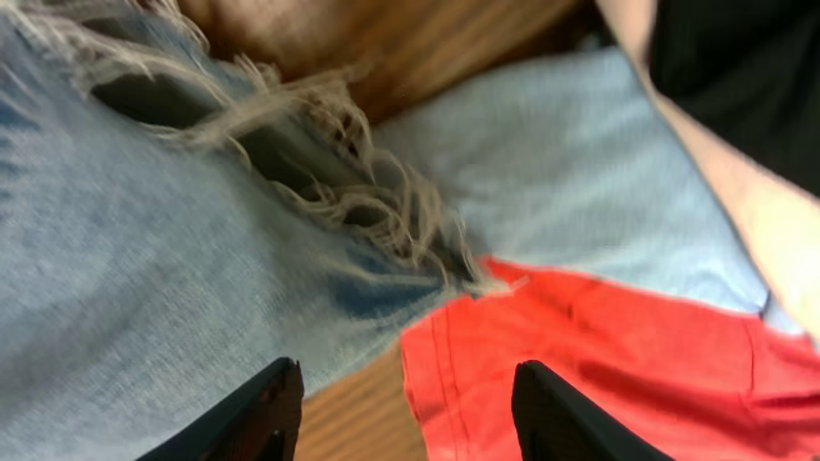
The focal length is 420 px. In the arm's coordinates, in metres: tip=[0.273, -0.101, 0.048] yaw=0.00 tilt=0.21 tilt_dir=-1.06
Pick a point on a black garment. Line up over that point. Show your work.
Black garment: at (736, 46)
Going straight down, the gripper lands at: (393, 270)
Gap right in the picture ≈ 0.070 m
Gap up in the picture ≈ 0.066 m
Picture right, in the arm's axes = (cos(yaw), sin(yaw)) = (cos(0.00), sin(0.00)) = (1.000, 0.000)
Picture up, in the arm's axes = (-sin(yaw), cos(yaw)) = (0.000, 1.000)
Move = gap right * picture right + gap up * picture up = 0.070 * (1.000, 0.000) + 0.066 * (0.000, 1.000) = (0.070, 0.066) m
Target = tip + move = (0.273, -0.101) + (0.070, 0.066) = (0.343, -0.035) m
Length of the move = sqrt(0.070^2 + 0.066^2) = 0.096 m
Already lined up (within 0.02 m)? 0.096 >= 0.02, so no
